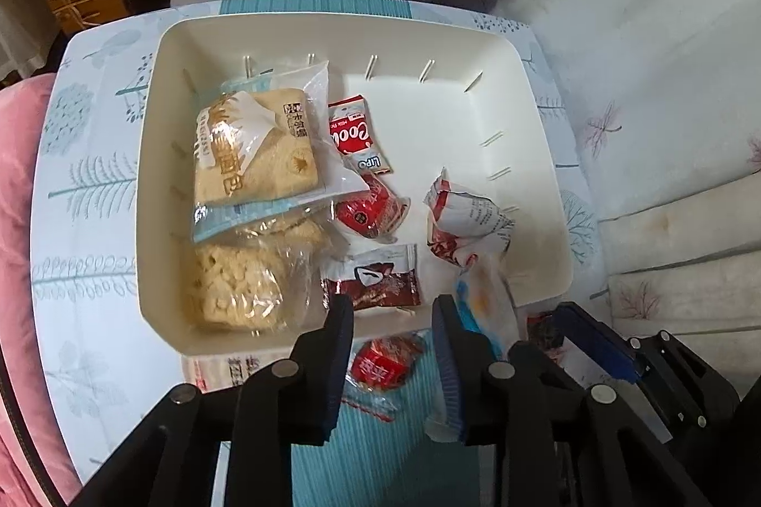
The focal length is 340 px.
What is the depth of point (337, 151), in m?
0.276
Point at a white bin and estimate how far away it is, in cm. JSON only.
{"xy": [483, 130], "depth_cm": 35.2}
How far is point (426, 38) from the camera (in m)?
0.282
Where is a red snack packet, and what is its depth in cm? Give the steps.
Position in the image: (373, 215)
Opposite edges: (356, 231), (387, 187)
Apparent size = √((387 − 356)² + (231 − 187)²) = 54 px
Physical size ≈ 4.5 cm
Depth = focal length × physical size ÷ apparent size = 340 × 4.5 ÷ 54 = 28.3 cm
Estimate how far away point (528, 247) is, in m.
0.301
